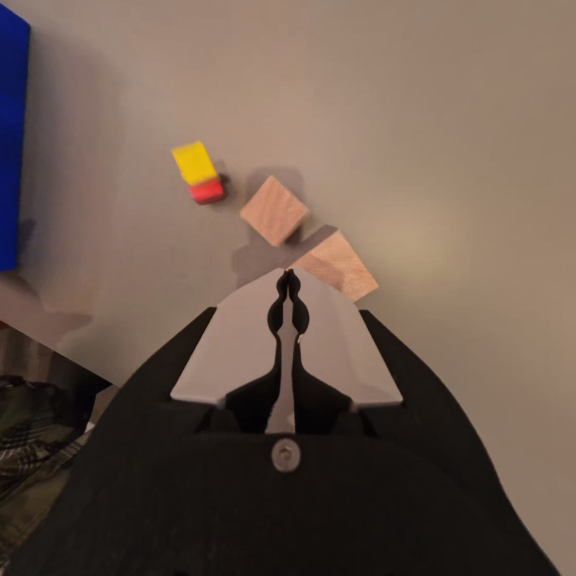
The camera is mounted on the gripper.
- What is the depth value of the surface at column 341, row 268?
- 17.8 cm
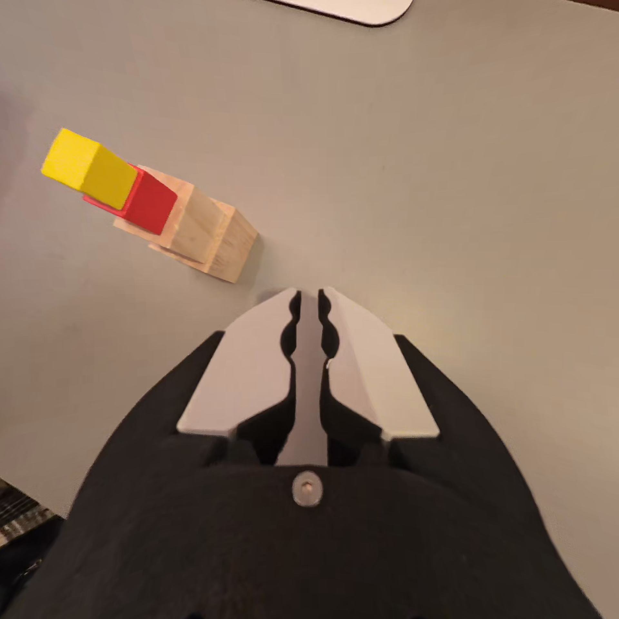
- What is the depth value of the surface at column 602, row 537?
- 18.7 cm
